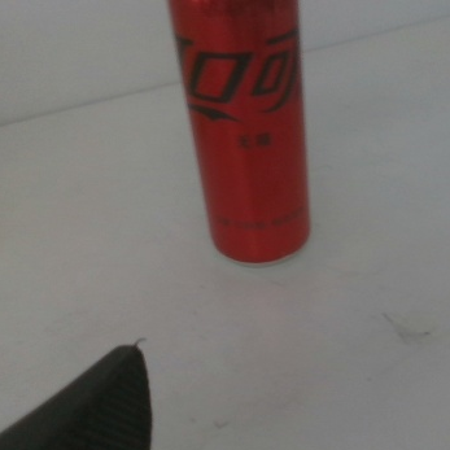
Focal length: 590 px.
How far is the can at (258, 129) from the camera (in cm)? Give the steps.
True size ≈ 5.4 cm
Edge pixels: (192, 133), (303, 127)
Apparent size = √((303 - 192)² + (133 - 127)²) = 111 px
Distance = focal length × true size / apparent size = 590 × 5.4 / 111 = 28.7 cm
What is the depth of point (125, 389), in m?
0.104
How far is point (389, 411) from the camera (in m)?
0.244
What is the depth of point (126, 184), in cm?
39.7
